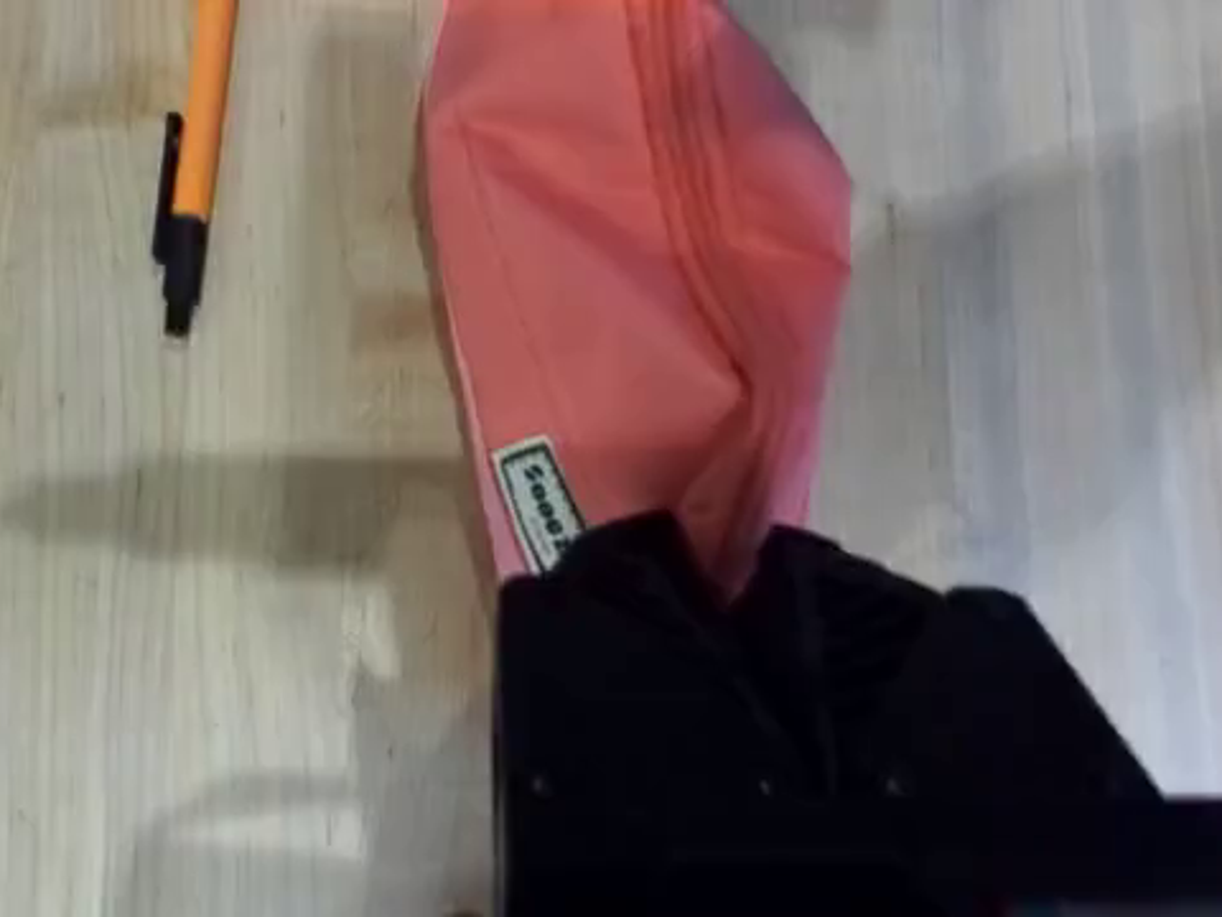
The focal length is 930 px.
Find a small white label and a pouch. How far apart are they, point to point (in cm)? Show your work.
Small white label: pixel (535, 503), depth ≈ 20.7 cm
Pouch: pixel (632, 281), depth ≈ 20.9 cm
Gap in the image plane ≈ 5.5 cm
Depth gap = 20.9 - 20.7 = 0.2 cm
Straight-line distance = √(gap in the image plane² + depth gap²) = √(5.5² + 0.2²) = 5.5 cm
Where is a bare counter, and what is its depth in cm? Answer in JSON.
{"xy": [3, 510], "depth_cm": 25.0}
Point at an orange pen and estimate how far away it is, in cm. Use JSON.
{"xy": [202, 128], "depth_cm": 26.0}
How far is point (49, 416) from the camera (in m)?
0.254
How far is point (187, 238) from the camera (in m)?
0.255
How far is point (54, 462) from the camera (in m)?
0.253
